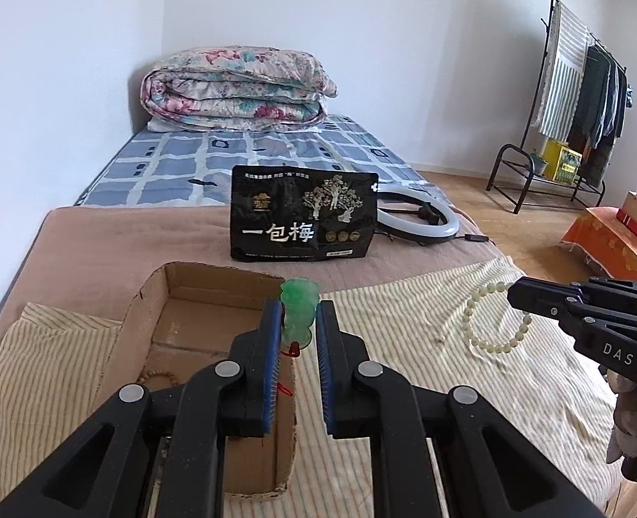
How far does the camera sit from the spot at x=253, y=475?
A: 38.3 centimetres
B: 23.7 centimetres
B
which is deeper the green pendant at x=299, y=311 or the spot at x=134, y=303
A: the green pendant at x=299, y=311
B: the spot at x=134, y=303
B
Judge whether the box at x=214, y=275 lies more than 70 centimetres away from the camera.
A: No
B: Yes
A
What's the straight distance from the spot at x=471, y=88 over to the box at x=214, y=275?
A: 206.6 centimetres
B: 84.5 centimetres
C: 323.0 centimetres
D: 132.1 centimetres
A
